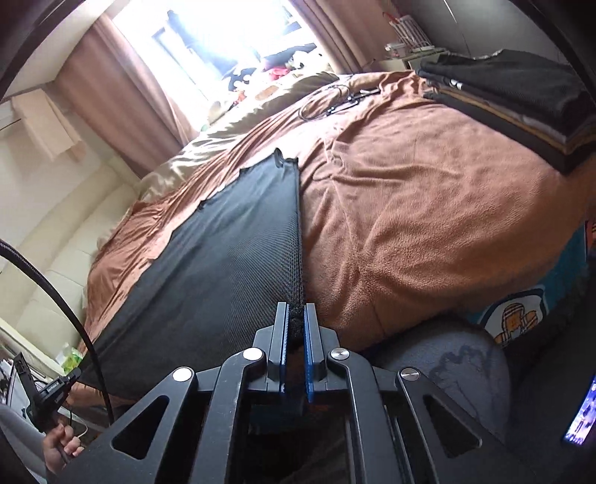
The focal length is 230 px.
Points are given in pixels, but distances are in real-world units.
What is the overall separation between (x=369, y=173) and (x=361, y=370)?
0.780 feet

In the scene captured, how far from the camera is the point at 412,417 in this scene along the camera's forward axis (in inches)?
1.86

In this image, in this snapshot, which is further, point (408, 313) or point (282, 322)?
point (408, 313)

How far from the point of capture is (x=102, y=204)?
1038 mm

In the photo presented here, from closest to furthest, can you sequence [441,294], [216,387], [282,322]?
[216,387] < [282,322] < [441,294]

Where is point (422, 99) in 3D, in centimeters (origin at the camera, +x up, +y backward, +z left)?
(30.1, -33.1, -25.0)

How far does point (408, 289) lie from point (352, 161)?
19.9cm

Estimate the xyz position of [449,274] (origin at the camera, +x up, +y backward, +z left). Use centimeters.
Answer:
(-1.6, -14.5, -11.4)

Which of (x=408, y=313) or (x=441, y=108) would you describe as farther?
(x=441, y=108)

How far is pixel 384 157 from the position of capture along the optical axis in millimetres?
263

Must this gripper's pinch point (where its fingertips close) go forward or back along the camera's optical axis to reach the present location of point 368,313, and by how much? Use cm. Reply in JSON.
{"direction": "forward", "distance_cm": 3.8}

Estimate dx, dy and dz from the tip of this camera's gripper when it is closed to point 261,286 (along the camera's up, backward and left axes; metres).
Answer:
(0.011, -0.049, 0.027)

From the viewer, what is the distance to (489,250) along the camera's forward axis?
0.435 feet

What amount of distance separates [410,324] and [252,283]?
131mm

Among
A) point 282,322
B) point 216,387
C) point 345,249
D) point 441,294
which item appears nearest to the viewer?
point 216,387

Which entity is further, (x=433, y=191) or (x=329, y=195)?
(x=329, y=195)

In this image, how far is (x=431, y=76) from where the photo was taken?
26.3 centimetres

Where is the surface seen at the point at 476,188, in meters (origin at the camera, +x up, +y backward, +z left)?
(0.060, -0.160, -0.167)

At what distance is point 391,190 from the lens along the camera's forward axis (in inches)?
8.81

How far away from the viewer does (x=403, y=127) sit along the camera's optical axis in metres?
0.294

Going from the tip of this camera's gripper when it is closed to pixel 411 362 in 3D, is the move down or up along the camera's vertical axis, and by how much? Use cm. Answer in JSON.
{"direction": "down", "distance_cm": 4.2}

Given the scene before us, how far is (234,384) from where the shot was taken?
62 mm

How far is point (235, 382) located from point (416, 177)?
0.794ft

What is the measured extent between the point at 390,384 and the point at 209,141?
4.005 ft

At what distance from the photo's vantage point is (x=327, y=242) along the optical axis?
0.726 feet

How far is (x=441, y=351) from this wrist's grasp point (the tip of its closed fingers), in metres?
0.109

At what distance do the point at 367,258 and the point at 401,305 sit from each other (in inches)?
1.93
